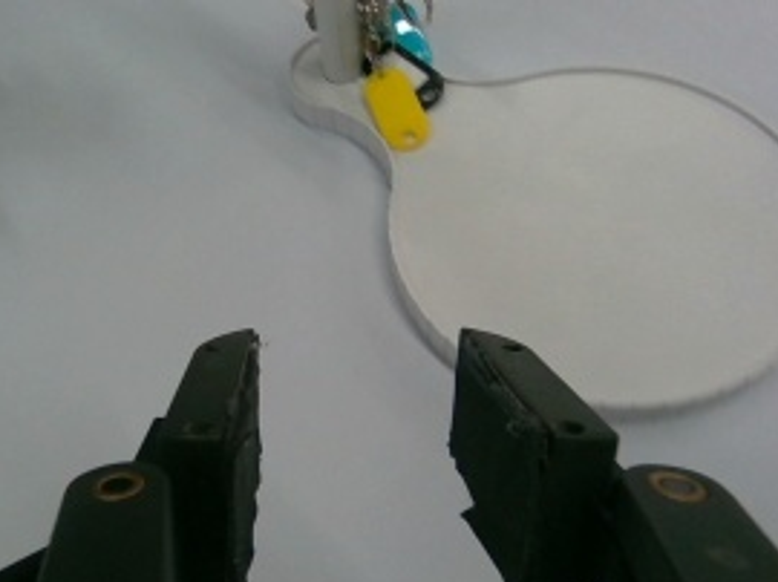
### If this image had been mistakenly mirrored left-to-right, on which side of the disc at pixel 620,234 would the tag at pixel 393,108 appear, right or left?
right

### Seen from the camera, in which direction would pushing the tag at pixel 393,108 sideways never bring it nearer to the disc at pixel 620,234: left or right?
left

